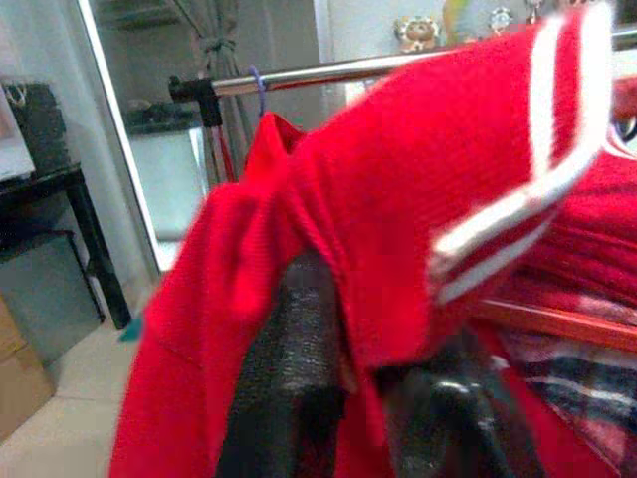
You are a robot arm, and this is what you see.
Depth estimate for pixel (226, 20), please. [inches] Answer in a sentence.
From the lens, pixel (226, 20) is about 38.8 inches away.
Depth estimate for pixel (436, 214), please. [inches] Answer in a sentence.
From the lens, pixel (436, 214) is about 2.4 inches away.
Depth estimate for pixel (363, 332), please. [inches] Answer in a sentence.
From the lens, pixel (363, 332) is about 2.8 inches away.
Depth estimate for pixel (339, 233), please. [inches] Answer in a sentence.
From the lens, pixel (339, 233) is about 3.0 inches away.
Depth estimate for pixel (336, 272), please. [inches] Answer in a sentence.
From the lens, pixel (336, 272) is about 3.0 inches away.
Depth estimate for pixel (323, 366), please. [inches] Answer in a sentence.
From the lens, pixel (323, 366) is about 2.4 inches away.
